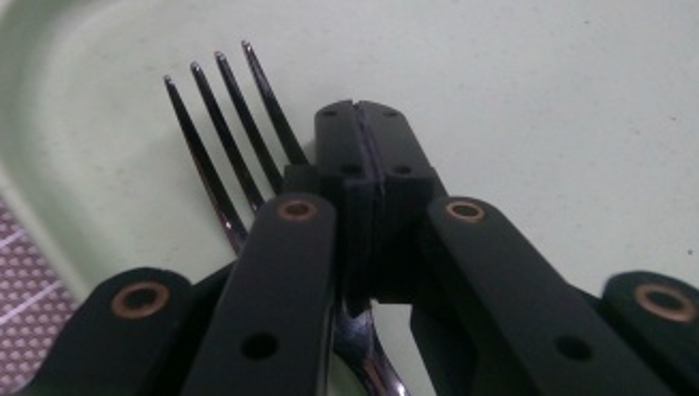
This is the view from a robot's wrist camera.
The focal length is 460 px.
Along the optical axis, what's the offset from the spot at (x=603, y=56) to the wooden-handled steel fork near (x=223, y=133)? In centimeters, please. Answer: -3.9
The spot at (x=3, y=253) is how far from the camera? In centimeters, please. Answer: 8.7
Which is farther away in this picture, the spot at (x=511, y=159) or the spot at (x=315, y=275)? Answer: spot at (x=511, y=159)
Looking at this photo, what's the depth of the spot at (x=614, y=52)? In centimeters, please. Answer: 13.8
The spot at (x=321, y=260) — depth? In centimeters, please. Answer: 6.8
